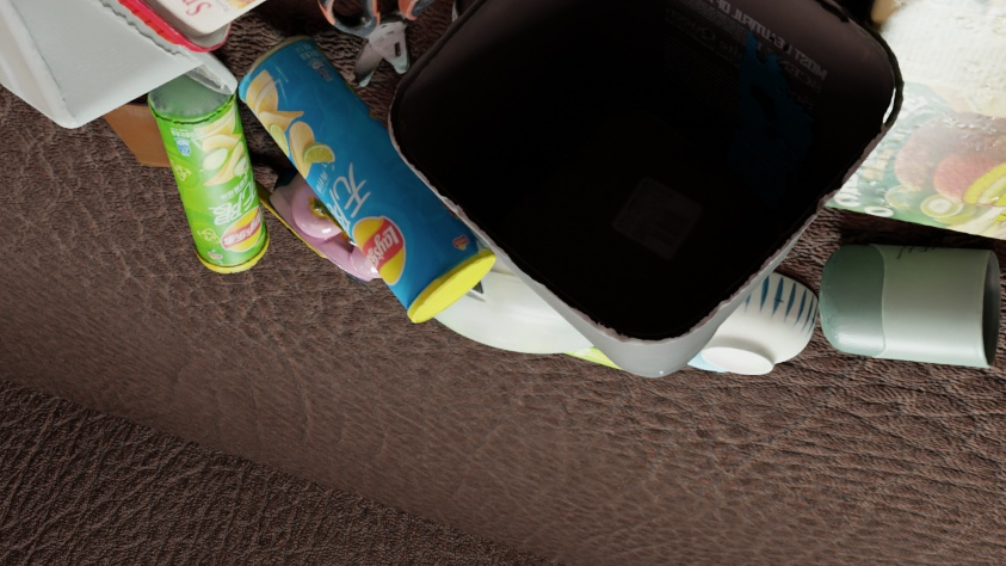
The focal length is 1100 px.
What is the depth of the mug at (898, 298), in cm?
79.6
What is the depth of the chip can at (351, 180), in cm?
76.2
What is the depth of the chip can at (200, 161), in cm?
95.3
